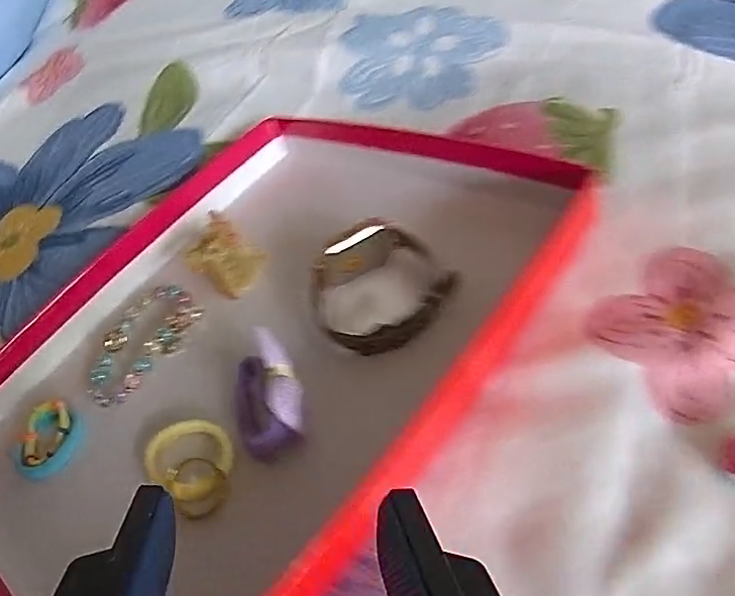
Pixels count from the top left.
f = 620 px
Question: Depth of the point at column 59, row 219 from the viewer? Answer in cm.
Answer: The point at column 59, row 219 sits about 39 cm away.

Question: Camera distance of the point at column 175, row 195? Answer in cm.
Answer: Maybe 34 cm.

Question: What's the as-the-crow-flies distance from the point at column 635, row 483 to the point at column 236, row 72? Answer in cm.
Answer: I get 39 cm.

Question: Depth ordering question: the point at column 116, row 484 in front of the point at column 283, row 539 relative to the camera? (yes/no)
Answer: no

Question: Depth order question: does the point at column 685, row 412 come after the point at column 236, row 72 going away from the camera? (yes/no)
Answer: no

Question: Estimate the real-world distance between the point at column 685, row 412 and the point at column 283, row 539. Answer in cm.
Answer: ~15 cm

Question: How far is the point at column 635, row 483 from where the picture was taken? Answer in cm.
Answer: About 19 cm from the camera.

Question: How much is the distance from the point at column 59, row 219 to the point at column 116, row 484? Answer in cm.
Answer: Looks like 23 cm.

